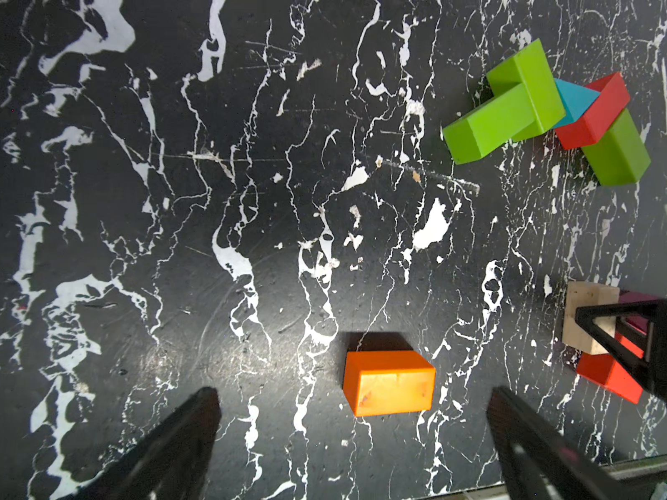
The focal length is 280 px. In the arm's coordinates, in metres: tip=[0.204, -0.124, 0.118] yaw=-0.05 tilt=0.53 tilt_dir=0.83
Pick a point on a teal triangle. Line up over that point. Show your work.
Teal triangle: pixel (575, 103)
Where the gripper would land: (300, 313)
Error right in the image ≈ 0.217 m
Error up in the image ≈ 0.148 m
Image right, in the arm's axes = (cos(yaw), sin(yaw)) = (cos(-0.05), sin(-0.05)) = (0.999, -0.050)
Image up, in the arm's axes = (-sin(yaw), cos(yaw)) = (0.050, 0.999)
Move = error right · image right + error up · image up = 0.217 · (0.999, -0.050) + 0.148 · (0.050, 0.999) = (0.224, 0.137) m
Target = tip + move = (0.204, -0.124) + (0.224, 0.137) = (0.428, 0.013) m
Distance to move = √(0.224² + 0.137²) = 0.263 m
Lined up before moving (within 0.02 m)? 0.263 ≥ 0.02, so no
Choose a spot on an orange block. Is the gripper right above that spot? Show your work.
Orange block: pixel (387, 384)
Where the gripper would land: (300, 313)
Error right in the image ≈ 0.051 m
Error up in the image ≈ -0.042 m
Image right, in the arm's axes = (cos(yaw), sin(yaw)) = (cos(-0.05), sin(-0.05)) = (0.999, -0.050)
Image up, in the arm's axes = (-sin(yaw), cos(yaw)) = (0.050, 0.999)
Move = error right · image right + error up · image up = 0.051 · (0.999, -0.050) + (-0.042) · (0.050, 0.999) = (0.049, -0.045) m
Target = tip + move = (0.204, -0.124) + (0.049, -0.045) = (0.253, -0.169) m
Distance to move = √(0.049² + (-0.045)²) = 0.067 m
Lined up (within 0.02 m)? 0.067 ≥ 0.02, so no
